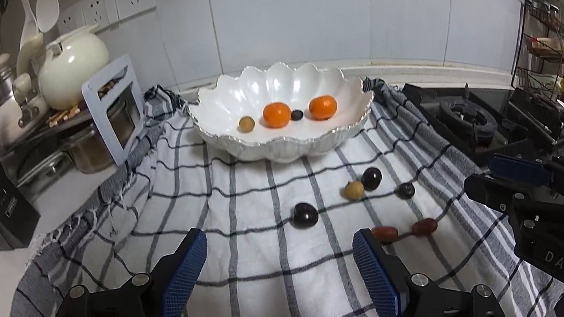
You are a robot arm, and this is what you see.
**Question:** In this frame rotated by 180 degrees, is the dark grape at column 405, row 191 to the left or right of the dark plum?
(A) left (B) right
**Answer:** A

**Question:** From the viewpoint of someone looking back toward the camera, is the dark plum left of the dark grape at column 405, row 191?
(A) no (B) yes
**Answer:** A

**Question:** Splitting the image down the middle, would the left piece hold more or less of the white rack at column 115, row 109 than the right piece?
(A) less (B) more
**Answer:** B

